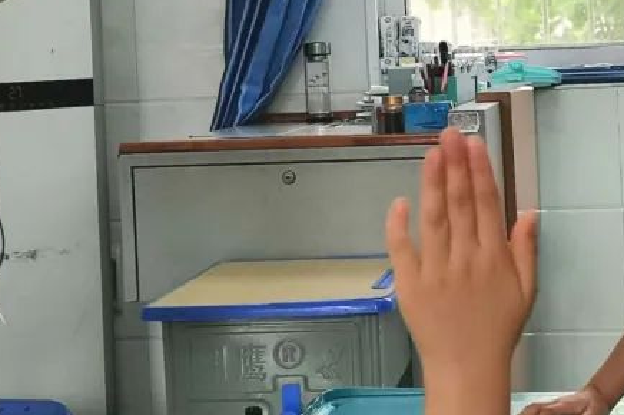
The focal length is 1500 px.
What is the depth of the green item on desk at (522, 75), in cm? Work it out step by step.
Opposite edges: (491, 73), (561, 73)
Actual size: about 17.9 cm
Size in pixels = 561 - 491 = 70 px
Depth = focal length * actual size / size in pixels = 1500 * 17.9 / 70 = 383.6 cm
